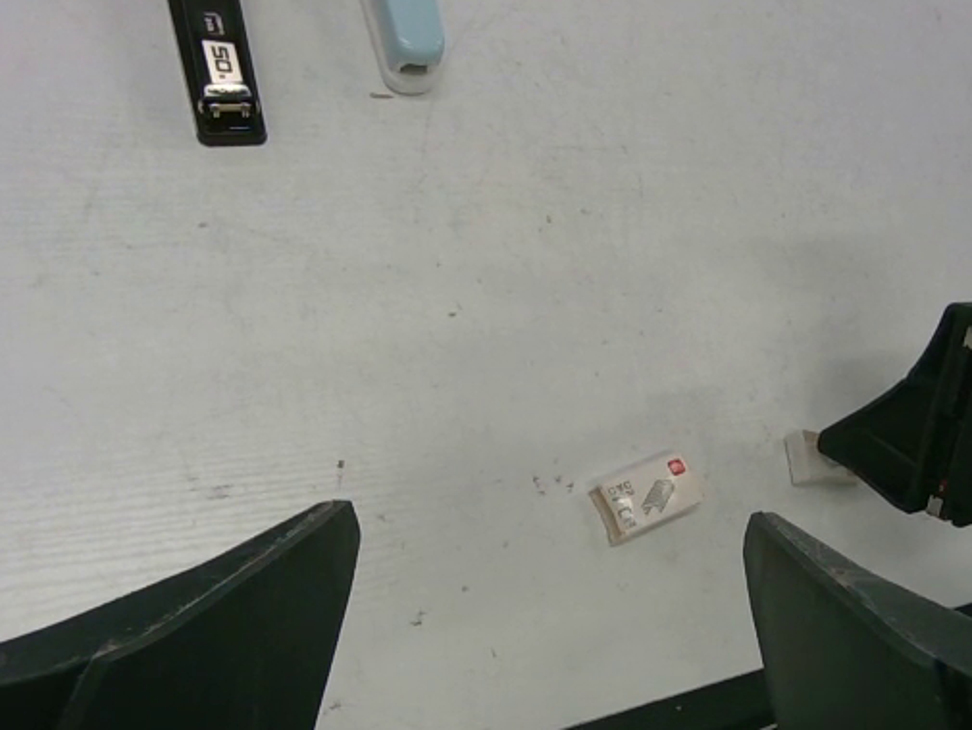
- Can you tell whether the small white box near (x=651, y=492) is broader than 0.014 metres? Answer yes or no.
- yes
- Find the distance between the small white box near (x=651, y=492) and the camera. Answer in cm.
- 38.7 centimetres
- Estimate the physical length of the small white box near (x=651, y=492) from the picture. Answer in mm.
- 54 millimetres
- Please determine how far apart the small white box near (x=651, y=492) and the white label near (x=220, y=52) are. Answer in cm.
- 29.3 centimetres
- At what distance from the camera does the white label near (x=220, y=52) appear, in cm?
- 34.8 centimetres
